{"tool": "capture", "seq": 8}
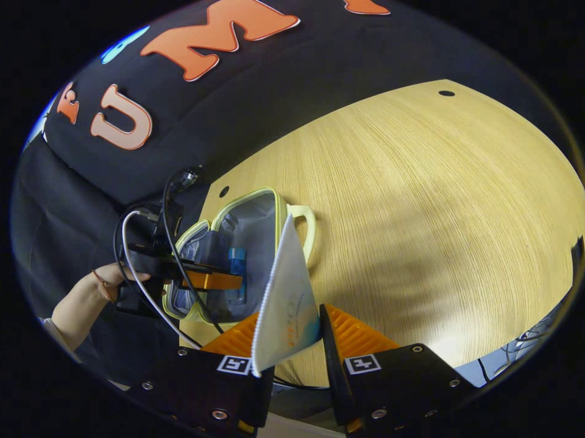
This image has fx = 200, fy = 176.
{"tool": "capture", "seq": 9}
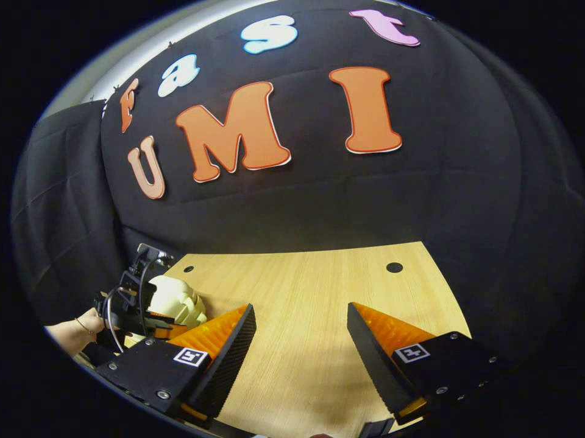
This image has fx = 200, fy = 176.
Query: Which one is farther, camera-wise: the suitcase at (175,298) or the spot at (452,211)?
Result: The spot at (452,211).
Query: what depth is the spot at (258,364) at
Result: 31.3 cm.
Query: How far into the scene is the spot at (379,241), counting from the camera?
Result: 62.5 cm.
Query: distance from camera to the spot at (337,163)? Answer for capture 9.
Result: 51.2 cm.
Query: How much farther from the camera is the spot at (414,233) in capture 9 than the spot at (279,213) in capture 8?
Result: 24.0 cm.
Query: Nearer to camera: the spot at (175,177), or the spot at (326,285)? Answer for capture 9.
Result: The spot at (326,285).
